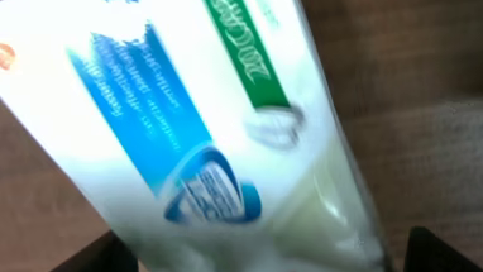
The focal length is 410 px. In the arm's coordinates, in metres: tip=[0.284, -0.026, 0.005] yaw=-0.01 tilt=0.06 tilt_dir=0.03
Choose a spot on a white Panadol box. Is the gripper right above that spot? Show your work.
White Panadol box: at (144, 60)
Spot straight below the gripper: (272, 245)
Gap right in the picture ≈ -0.020 m
Gap up in the picture ≈ 0.049 m
Picture right, in the arm's axes = (cos(yaw), sin(yaw)) = (cos(-0.01), sin(-0.01)) = (1.000, -0.010)
Picture up, in the arm's axes = (-sin(yaw), cos(yaw)) = (0.010, 1.000)
Move = gap right * picture right + gap up * picture up = -0.020 * (1.000, -0.010) + 0.049 * (0.010, 1.000) = (-0.020, 0.049) m
Goal = tip + move = (0.284, -0.026) + (-0.020, 0.049) = (0.264, 0.023) m
Length of the move = sqrt((-0.020)^2 + 0.049^2) = 0.053 m
Lined up (within 0.02 m)? 0.053 >= 0.02, so no
